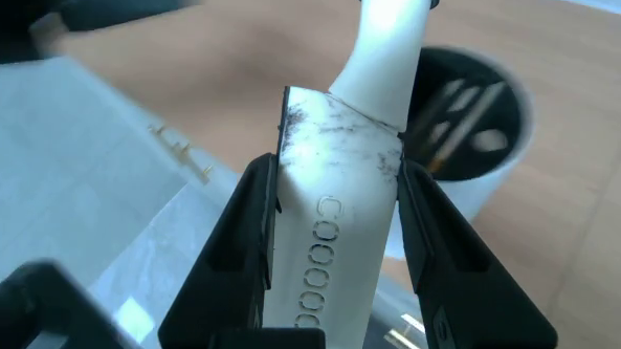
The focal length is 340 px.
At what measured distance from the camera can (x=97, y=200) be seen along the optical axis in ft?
3.641

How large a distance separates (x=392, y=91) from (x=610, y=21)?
64.6cm

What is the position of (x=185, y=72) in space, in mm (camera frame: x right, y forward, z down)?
(-236, 645, -192)

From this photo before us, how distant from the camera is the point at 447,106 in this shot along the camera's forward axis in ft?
0.933

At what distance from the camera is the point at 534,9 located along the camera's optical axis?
23.07 inches

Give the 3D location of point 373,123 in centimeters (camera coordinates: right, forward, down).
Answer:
(2.4, 13.3, -2.0)

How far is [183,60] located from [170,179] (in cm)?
72.7

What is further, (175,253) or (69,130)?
(175,253)

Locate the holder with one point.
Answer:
(489, 188)

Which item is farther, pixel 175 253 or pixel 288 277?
pixel 175 253

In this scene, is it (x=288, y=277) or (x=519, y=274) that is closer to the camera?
(x=288, y=277)

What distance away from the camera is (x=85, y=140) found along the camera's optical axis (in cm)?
97.3

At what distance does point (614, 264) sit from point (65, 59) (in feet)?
3.383

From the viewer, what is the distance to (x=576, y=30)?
54.6 cm

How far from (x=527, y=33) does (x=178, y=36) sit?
653 millimetres

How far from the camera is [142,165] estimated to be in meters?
1.163

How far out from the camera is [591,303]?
1.146ft

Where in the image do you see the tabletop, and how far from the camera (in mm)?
(239, 51), 649 mm

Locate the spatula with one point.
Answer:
[338, 261]

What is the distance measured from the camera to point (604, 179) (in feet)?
1.355
